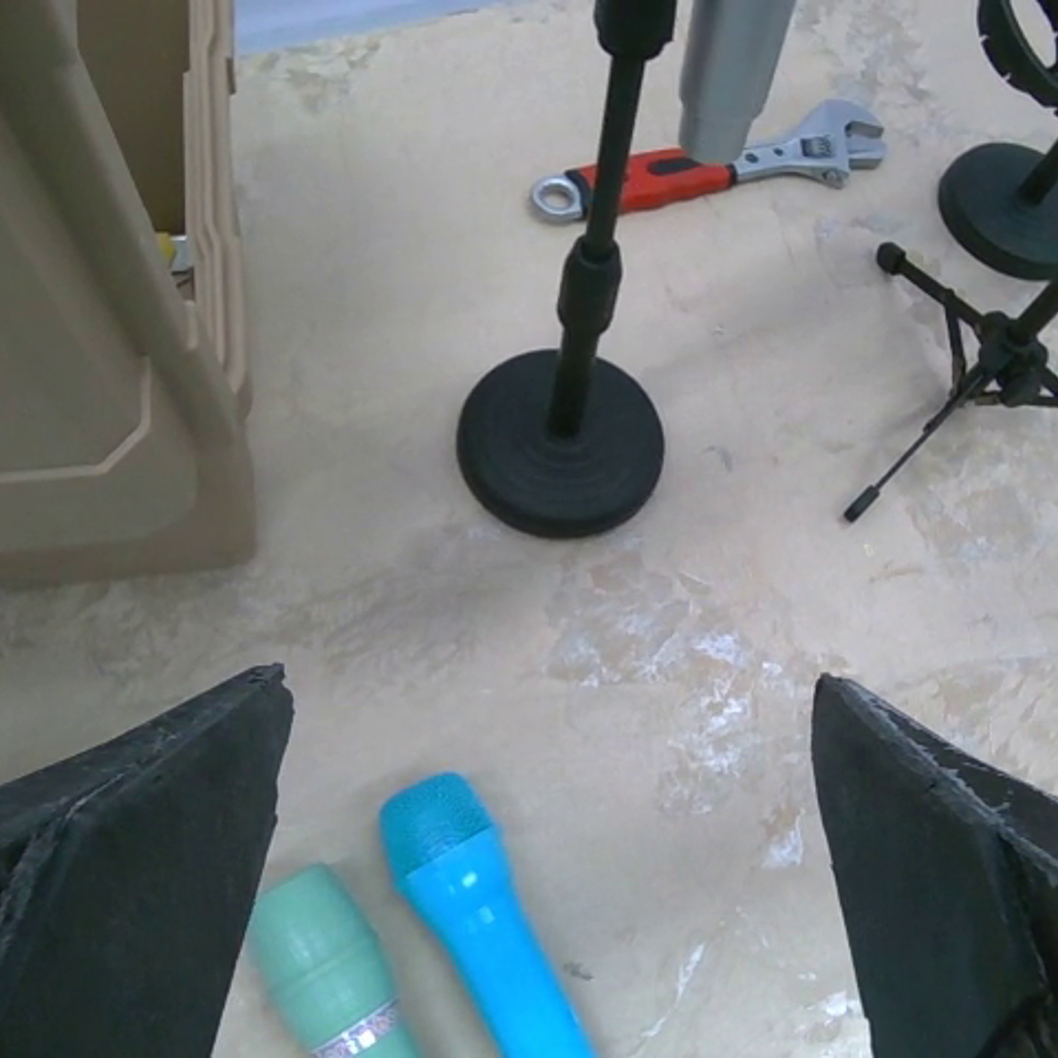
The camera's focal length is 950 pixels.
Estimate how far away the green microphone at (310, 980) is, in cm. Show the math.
True size ≈ 4.4 cm
Edge pixels: (269, 996), (385, 954)
Apparent size = √((385 - 269)² + (996 - 954)²) = 123 px
Distance = focal length × true size / apparent size = 950 × 4.4 / 123 = 34.0 cm
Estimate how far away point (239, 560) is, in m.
0.45
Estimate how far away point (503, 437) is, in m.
0.49
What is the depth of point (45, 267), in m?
0.15
